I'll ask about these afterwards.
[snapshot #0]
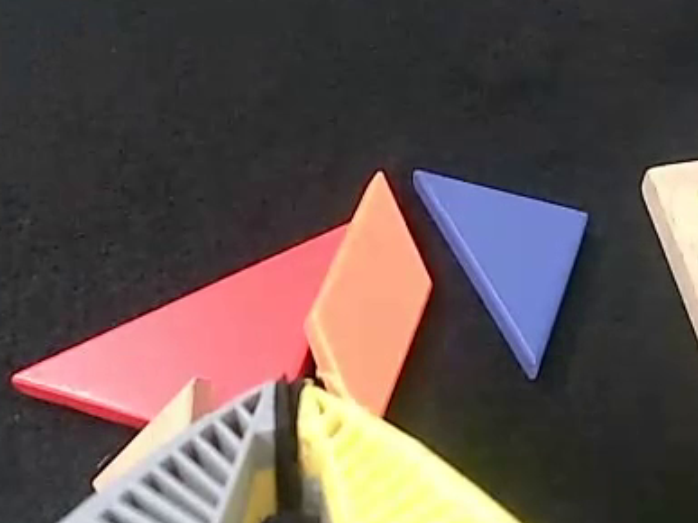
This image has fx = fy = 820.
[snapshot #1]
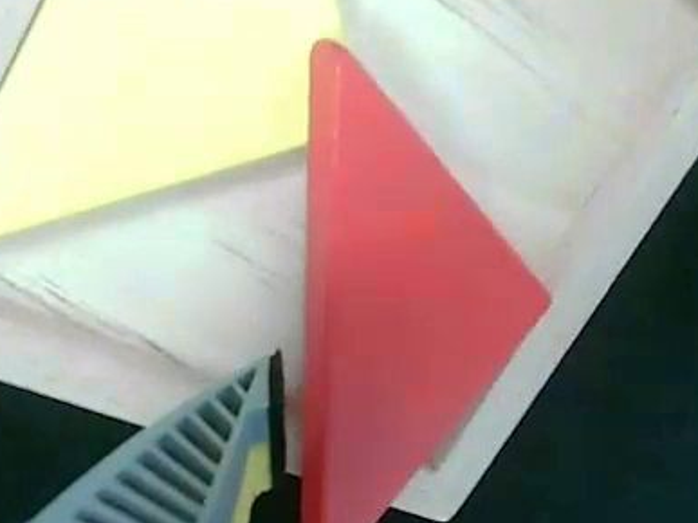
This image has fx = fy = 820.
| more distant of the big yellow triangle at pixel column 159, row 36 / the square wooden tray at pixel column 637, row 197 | the square wooden tray |
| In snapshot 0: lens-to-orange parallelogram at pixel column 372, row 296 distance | 19.5 cm |
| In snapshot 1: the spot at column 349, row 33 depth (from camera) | 13.4 cm |
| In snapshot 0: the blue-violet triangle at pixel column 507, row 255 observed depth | 20.8 cm |
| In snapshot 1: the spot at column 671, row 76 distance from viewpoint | 15.4 cm |
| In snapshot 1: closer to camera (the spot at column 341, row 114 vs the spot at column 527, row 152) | the spot at column 341, row 114 |
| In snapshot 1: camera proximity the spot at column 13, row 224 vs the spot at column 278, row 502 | the spot at column 13, row 224 |
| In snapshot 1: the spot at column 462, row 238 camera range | 13.8 cm |
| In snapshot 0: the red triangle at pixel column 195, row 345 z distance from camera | 20.1 cm |
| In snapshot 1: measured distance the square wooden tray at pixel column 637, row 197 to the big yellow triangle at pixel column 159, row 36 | 9.3 cm |
